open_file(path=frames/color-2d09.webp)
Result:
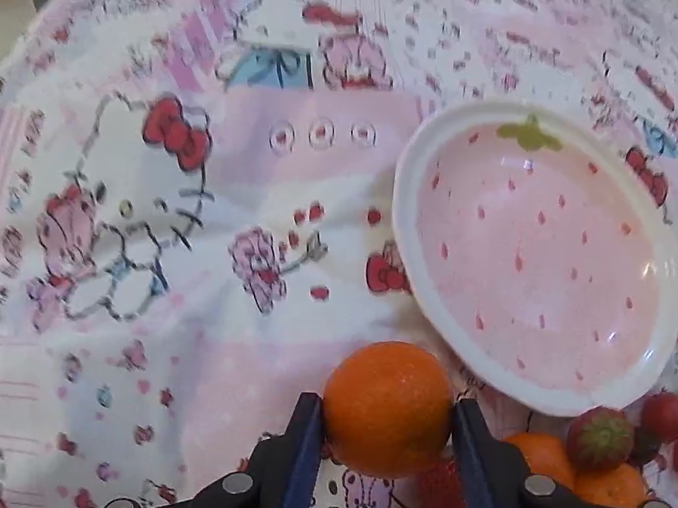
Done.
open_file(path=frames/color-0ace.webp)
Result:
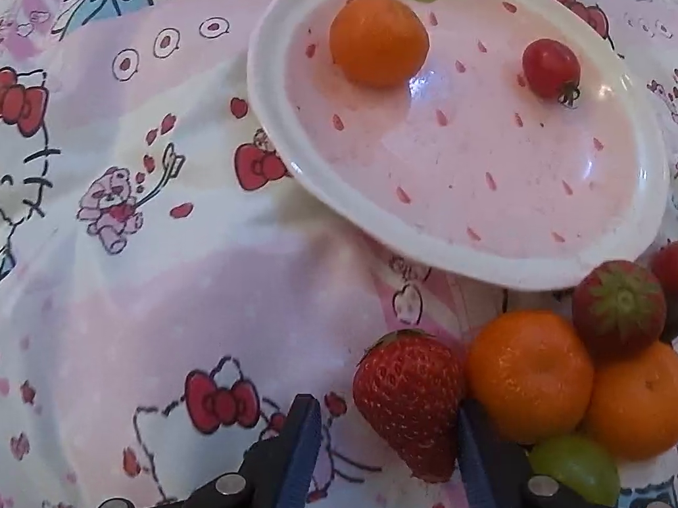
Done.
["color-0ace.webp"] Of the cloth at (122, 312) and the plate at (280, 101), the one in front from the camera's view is the cloth.
